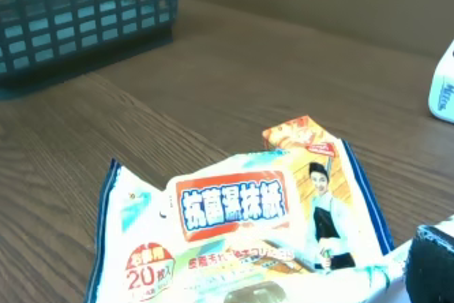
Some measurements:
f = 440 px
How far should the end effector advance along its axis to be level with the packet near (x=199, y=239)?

6.3 inches.

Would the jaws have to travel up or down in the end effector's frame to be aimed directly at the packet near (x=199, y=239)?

Down.

